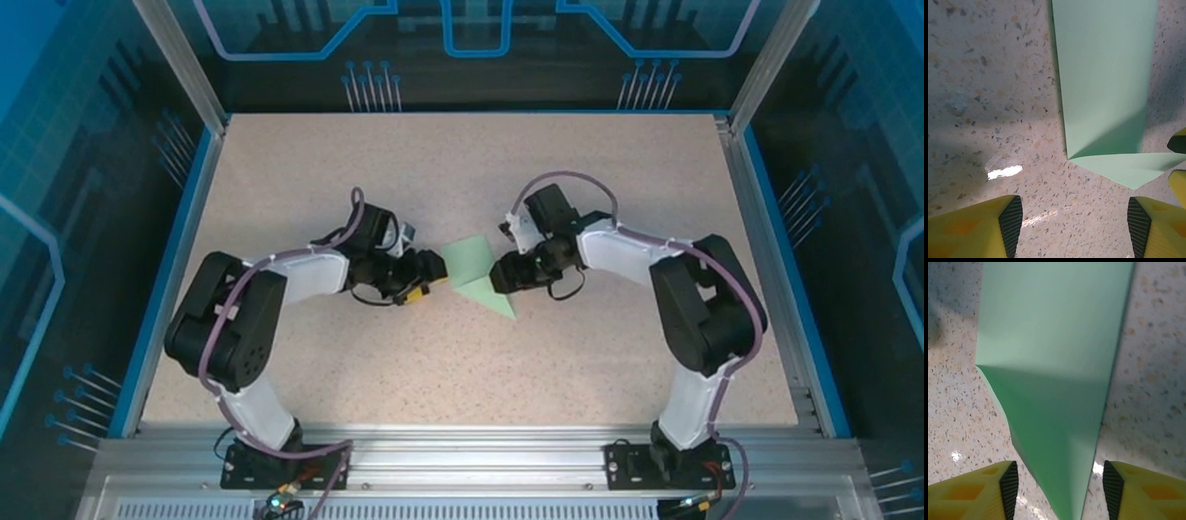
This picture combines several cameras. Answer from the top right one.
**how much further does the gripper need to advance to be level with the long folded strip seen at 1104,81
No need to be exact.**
7 cm.

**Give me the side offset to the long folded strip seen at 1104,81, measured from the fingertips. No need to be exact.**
Right: 2 cm.

